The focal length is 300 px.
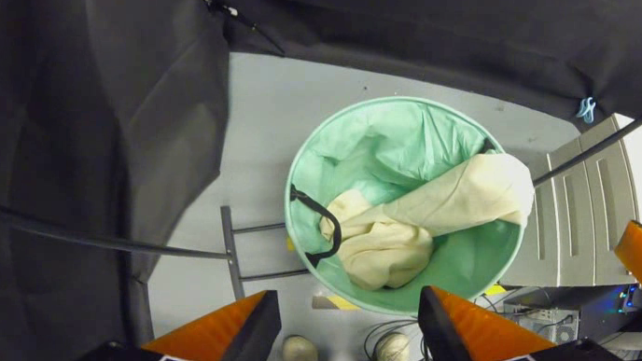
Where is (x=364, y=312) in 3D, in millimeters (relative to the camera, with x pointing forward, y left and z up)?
(817, -121, -454)

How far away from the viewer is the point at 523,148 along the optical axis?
1.034 m

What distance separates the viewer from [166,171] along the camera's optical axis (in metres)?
0.859

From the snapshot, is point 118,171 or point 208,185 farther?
point 208,185

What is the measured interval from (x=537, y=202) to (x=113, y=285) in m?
1.237

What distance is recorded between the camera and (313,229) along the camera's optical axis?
0.487 meters

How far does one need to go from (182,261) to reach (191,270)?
1.86 inches

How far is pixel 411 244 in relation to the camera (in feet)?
2.172

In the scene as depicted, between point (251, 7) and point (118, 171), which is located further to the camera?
point (251, 7)

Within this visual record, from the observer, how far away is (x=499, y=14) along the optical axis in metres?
0.651

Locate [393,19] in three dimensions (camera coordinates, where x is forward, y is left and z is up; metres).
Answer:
(0.790, -0.216, 0.576)

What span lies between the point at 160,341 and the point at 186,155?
2.999 ft

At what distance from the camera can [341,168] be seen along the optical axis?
71.0 cm

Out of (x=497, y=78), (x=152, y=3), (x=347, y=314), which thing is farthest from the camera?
(x=497, y=78)

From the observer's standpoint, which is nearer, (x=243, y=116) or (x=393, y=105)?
(x=393, y=105)

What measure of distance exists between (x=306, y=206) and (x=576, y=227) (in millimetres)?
595

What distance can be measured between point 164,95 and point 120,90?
0.520ft

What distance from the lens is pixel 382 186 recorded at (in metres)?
0.801

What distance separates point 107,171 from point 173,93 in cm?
33.2

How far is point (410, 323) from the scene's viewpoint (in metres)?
0.786

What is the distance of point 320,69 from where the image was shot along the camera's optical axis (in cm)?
112.0

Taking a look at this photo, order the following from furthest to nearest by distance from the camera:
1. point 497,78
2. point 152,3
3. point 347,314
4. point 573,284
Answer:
point 497,78
point 347,314
point 152,3
point 573,284

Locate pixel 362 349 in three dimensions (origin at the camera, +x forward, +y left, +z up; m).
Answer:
(0.777, -0.111, -0.593)
